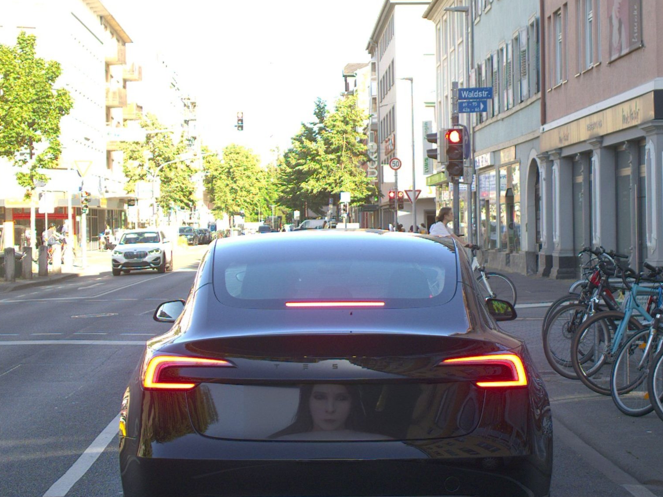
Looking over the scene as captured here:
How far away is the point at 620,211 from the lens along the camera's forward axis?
32.4 metres

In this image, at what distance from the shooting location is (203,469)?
579 cm

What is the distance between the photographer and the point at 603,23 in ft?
112

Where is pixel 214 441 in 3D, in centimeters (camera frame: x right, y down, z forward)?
(-45, 74, 578)

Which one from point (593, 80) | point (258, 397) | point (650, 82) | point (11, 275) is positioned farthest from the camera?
point (11, 275)

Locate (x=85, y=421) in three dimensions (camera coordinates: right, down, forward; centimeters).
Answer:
(-188, 131, 1148)

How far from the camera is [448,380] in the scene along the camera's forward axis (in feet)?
18.9

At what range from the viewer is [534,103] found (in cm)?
4362

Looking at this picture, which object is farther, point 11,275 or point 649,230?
point 11,275

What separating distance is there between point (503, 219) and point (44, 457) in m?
42.4

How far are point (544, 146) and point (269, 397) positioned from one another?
121ft

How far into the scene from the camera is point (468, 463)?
18.8 feet

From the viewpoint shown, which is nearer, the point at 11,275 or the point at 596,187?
the point at 596,187

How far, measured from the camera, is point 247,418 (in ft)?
19.1

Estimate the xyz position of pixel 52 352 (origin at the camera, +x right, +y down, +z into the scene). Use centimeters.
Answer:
(-329, 122, 1772)

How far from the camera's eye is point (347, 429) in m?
5.75

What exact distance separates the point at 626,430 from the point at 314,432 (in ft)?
17.7

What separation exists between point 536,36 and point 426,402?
37.6 meters

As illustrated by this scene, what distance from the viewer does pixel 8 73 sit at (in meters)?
45.0

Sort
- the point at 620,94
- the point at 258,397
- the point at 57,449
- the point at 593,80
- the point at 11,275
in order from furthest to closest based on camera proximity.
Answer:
the point at 11,275 → the point at 593,80 → the point at 620,94 → the point at 57,449 → the point at 258,397

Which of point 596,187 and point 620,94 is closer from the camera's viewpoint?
point 620,94

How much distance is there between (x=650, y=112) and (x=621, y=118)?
2479 millimetres

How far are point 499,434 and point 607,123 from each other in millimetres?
27682
